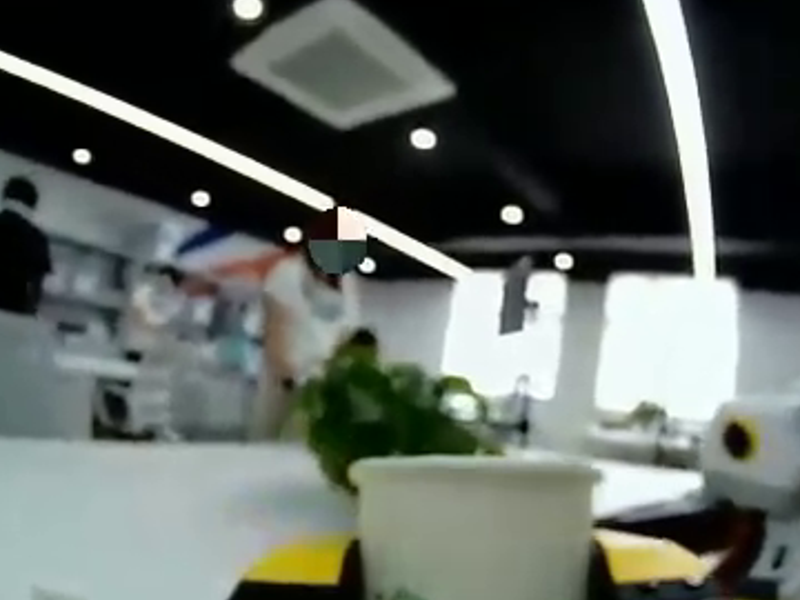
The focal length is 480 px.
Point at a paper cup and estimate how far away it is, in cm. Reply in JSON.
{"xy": [474, 543], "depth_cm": 9.3}
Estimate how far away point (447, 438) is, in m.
0.758
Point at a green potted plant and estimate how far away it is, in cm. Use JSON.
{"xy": [365, 410], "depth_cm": 69.8}
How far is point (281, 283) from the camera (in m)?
1.673
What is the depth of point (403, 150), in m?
3.842
